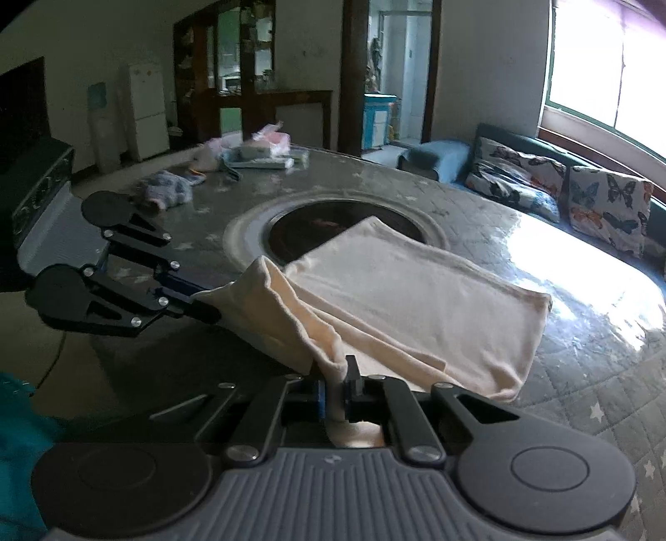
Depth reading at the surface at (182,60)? 319.2 cm
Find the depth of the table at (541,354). 26.0 cm
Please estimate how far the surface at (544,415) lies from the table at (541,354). 7.6 cm
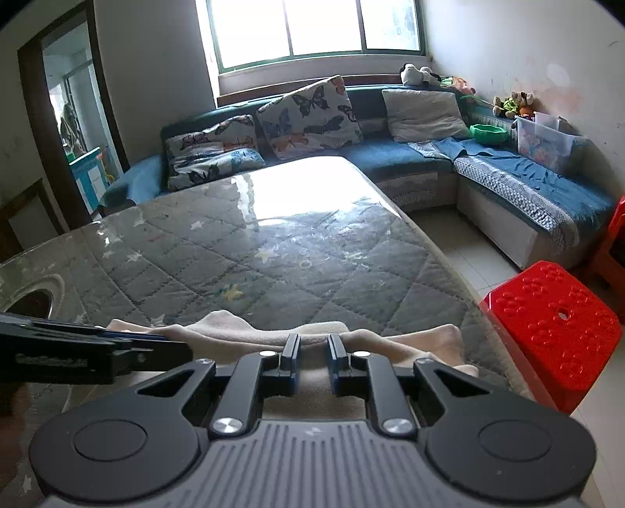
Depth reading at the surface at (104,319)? 24.4 cm
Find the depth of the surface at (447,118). 167.4 cm
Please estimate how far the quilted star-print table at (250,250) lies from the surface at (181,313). 10.1 cm
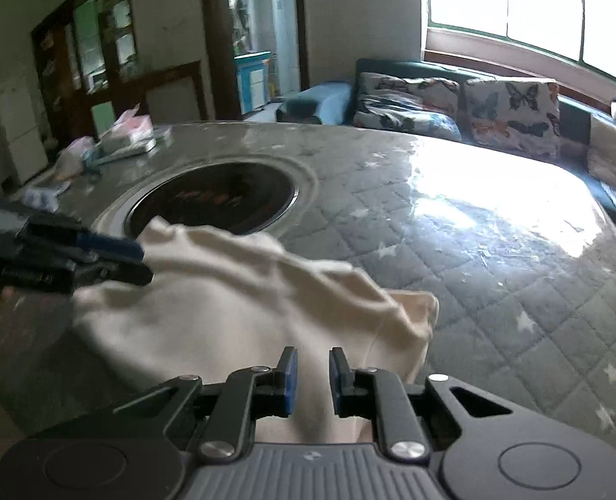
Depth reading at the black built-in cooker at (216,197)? 42.1 cm
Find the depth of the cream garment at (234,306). 19.5 cm
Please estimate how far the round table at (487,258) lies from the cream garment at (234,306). 24.3 cm
